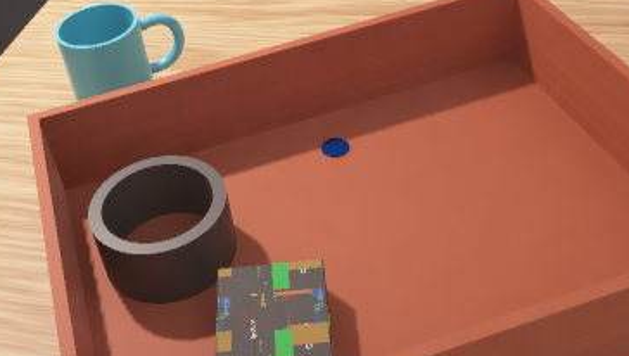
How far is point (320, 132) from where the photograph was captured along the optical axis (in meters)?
0.681

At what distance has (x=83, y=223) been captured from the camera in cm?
62.6

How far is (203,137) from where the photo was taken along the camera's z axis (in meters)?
0.669

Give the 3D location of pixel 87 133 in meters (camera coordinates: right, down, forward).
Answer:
(-0.171, -0.033, 0.629)

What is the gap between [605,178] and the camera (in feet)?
2.018

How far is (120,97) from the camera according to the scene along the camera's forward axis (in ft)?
2.033

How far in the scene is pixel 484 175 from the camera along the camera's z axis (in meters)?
0.628

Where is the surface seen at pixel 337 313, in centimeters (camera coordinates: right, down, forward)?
(1.4, 8.5, 54.6)

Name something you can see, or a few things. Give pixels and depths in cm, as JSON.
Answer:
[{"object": "mug", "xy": [113, 56], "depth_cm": 67.7}, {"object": "box", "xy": [270, 330], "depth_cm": 50.3}]

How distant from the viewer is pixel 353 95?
0.696 m

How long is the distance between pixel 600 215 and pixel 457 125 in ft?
0.433

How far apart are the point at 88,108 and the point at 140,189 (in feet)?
0.244

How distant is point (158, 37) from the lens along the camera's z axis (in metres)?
0.816
